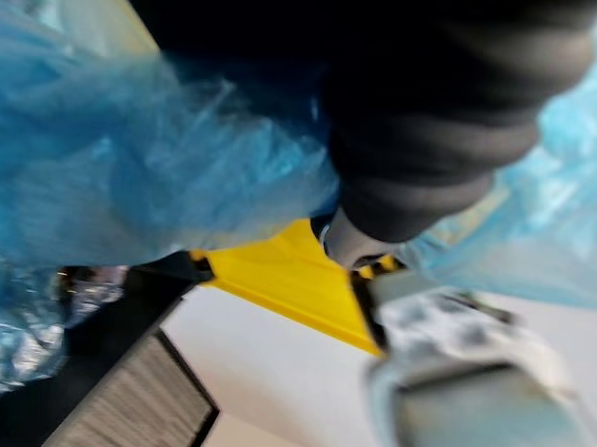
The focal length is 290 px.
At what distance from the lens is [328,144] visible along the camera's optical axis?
83 mm

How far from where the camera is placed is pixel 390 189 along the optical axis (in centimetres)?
6.8

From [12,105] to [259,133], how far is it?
0.08 meters

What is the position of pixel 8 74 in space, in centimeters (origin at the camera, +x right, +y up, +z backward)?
(-9.4, 4.8, -9.5)

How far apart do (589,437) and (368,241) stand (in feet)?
0.24

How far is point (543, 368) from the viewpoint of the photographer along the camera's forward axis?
0.237ft

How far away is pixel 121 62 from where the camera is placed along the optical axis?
0.10 metres

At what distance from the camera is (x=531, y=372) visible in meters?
0.07

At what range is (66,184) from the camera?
102 mm

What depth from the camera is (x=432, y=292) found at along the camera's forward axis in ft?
0.45

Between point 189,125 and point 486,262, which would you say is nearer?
point 189,125

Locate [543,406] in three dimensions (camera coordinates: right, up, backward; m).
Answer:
(0.059, -0.044, -0.066)

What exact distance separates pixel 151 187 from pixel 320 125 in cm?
6.1

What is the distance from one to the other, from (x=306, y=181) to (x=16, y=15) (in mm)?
109

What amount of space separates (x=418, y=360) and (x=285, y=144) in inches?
3.07

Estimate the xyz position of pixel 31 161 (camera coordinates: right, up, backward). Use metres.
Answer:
(-0.090, 0.021, -0.100)

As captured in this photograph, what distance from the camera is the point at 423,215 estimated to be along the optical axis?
2.70 inches

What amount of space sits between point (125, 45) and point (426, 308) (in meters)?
0.14

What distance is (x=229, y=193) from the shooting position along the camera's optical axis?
96mm
